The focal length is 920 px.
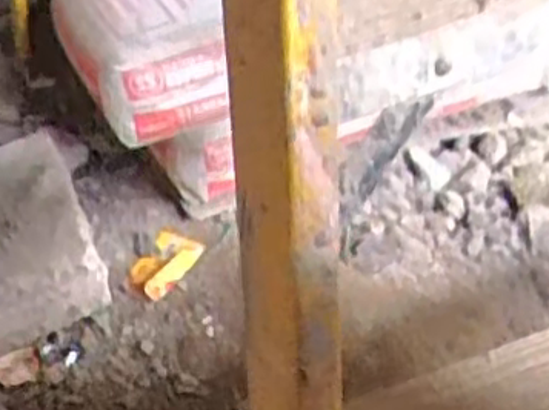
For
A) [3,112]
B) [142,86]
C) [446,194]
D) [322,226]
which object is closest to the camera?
[322,226]

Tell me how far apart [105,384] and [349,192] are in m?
0.615

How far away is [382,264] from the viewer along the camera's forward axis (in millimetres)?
1090

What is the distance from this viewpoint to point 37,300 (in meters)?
1.058

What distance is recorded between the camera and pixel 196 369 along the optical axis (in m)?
1.072

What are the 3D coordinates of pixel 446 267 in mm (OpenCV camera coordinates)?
(195, 75, 1107)

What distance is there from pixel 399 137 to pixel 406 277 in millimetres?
601

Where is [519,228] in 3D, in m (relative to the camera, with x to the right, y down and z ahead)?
(0.286, 0.030, 1.162)

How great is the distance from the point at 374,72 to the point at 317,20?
0.163ft

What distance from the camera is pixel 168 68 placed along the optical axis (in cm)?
104.3

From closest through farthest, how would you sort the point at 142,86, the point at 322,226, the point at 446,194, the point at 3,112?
the point at 322,226
the point at 142,86
the point at 446,194
the point at 3,112

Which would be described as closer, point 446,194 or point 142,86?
point 142,86

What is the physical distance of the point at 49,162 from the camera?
1.184 metres

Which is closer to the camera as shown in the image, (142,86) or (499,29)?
(499,29)

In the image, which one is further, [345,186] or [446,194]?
[446,194]

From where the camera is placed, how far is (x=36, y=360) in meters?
1.074

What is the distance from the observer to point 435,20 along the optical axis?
50.1 cm

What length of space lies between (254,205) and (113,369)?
0.586m

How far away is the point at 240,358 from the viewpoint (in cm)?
107.9

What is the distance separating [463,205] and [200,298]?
0.350 metres

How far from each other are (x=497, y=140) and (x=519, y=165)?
43 mm

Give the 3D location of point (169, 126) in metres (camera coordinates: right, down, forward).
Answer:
(-0.122, -0.091, 1.074)

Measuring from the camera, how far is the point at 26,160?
1170 millimetres
